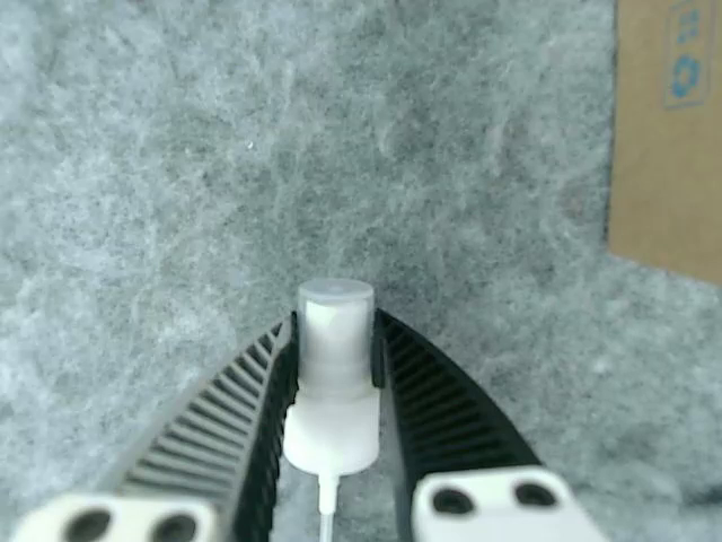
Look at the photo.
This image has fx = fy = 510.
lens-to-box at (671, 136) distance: 9.7 cm
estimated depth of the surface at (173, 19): 10.9 cm
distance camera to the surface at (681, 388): 13.0 cm
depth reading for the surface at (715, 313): 12.6 cm
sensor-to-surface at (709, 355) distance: 12.9 cm
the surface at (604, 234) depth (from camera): 12.1 cm
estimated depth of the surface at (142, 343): 12.3 cm
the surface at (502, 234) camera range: 12.1 cm
